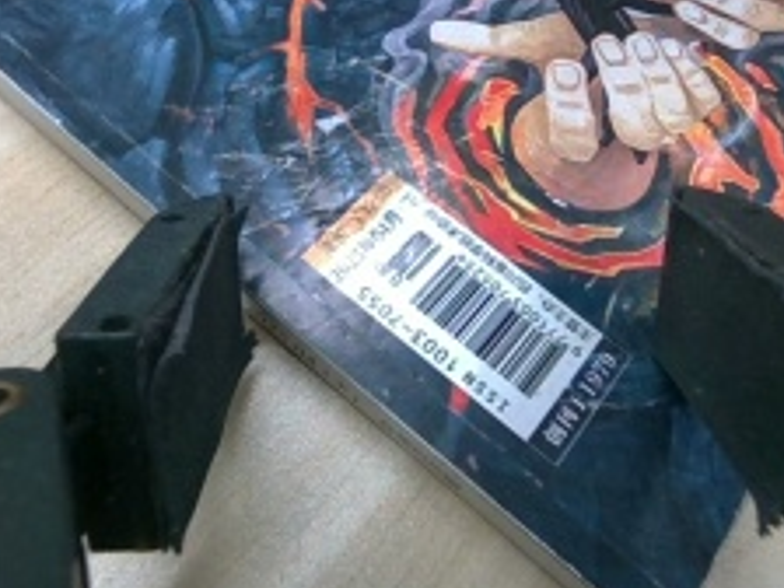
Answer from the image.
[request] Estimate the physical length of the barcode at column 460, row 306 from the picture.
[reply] About 0.018 meters.
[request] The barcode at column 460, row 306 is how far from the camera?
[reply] About 0.097 meters.
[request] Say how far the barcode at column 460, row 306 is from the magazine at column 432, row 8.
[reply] About 0.056 meters.
